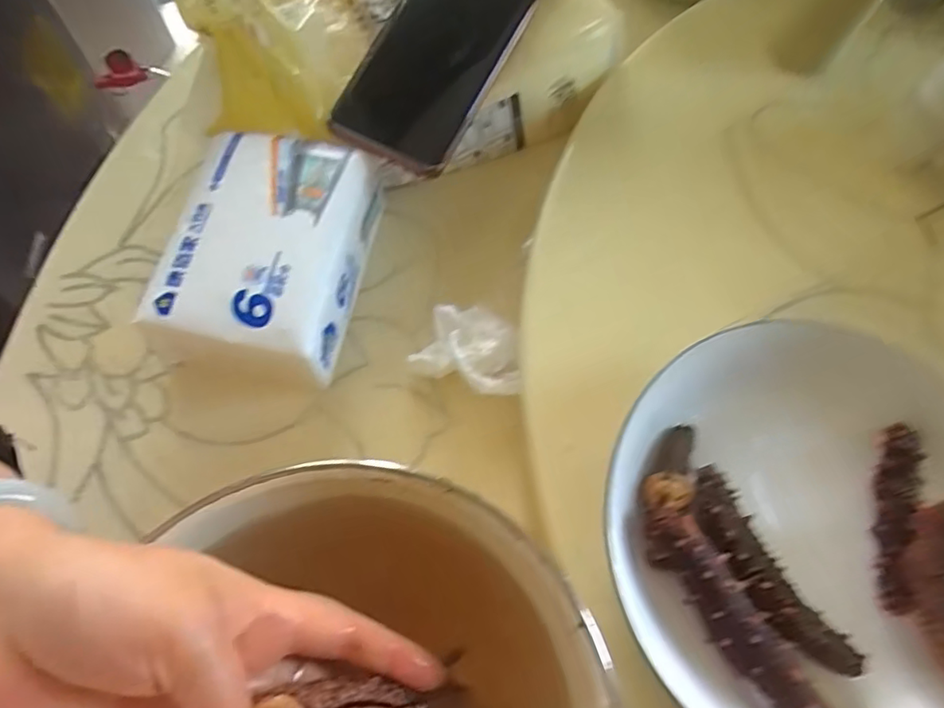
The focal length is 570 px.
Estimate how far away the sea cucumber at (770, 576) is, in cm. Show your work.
Opposite edges: (695, 471), (855, 677)
Actual span ≈ 10.9 cm
Span in pixels = √((855 − 695)² + (677 − 471)²) = 261 px
Depth = focal length × actual span ÷ span in pixels = 570 × 10.9 ÷ 261 = 23.8 cm
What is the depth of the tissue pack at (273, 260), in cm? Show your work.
Opposite edges: (296, 138), (230, 361)
Actual span ≈ 13.0 cm
Span in pixels = √((296 − 230)² + (361 − 138)²) = 233 px
Depth = focal length × actual span ÷ span in pixels = 570 × 13.0 ÷ 233 = 31.8 cm
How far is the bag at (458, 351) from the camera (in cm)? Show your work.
Opposite edges: (407, 359), (518, 358)
Actual span ≈ 6.3 cm
Span in pixels = √((518 − 407)² + (359 − 358)²) = 111 px
Depth = focal length × actual span ÷ span in pixels = 570 × 6.3 ÷ 111 = 32.4 cm
